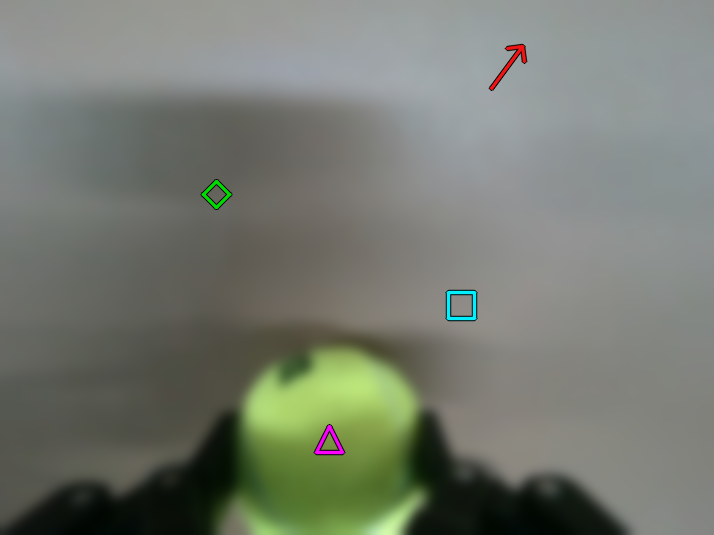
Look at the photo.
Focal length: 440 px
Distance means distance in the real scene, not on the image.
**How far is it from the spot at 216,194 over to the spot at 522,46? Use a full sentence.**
The vector from the spot at 216,194 to the spot at 522,46 has a length of 0.119 meters.

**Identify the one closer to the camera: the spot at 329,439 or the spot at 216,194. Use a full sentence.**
Of the spot at 329,439 and the spot at 216,194, the lower depth value goes to the spot at 329,439.

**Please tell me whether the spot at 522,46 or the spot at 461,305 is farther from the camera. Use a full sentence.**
As for the spot at 522,46 and the spot at 461,305, the farther away is the spot at 461,305.

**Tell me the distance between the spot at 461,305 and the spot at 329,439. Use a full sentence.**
As the crow flies, the spot at 461,305 to the spot at 329,439 is 0.078 meters.

